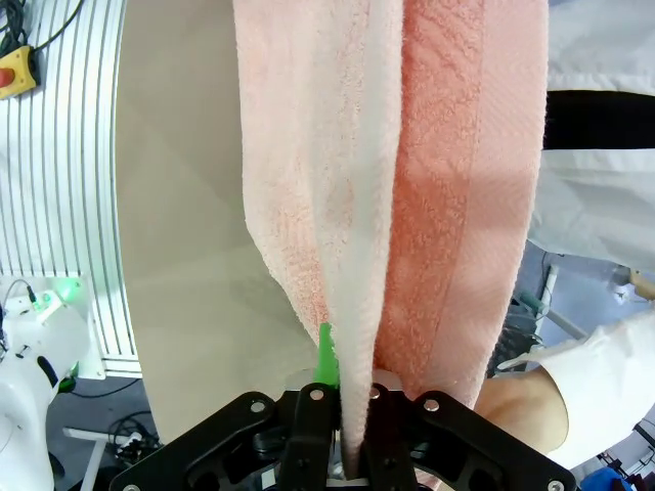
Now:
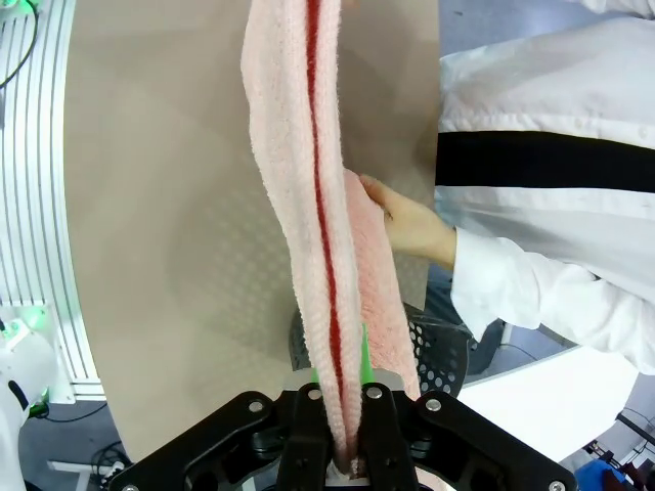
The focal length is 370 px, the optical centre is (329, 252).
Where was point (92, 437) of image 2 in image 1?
[112, 406]
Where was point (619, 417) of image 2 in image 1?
[636, 428]
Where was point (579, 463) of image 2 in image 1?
[590, 470]
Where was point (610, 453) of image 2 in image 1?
[618, 462]
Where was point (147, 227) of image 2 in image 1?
[206, 202]
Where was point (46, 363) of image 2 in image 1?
[78, 338]
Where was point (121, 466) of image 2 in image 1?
[138, 438]
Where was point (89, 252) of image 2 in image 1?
[138, 224]
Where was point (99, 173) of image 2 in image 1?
[155, 140]
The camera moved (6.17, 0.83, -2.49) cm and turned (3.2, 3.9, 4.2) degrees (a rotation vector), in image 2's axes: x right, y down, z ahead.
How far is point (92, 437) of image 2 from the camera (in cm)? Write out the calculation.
In image 1: (112, 406)
Lens distortion: too large to triangulate
Depth by eye ~ 146.1 cm
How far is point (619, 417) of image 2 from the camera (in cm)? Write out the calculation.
In image 1: (636, 428)
Lens distortion: too large to triangulate
Depth by eye ~ 125.0 cm
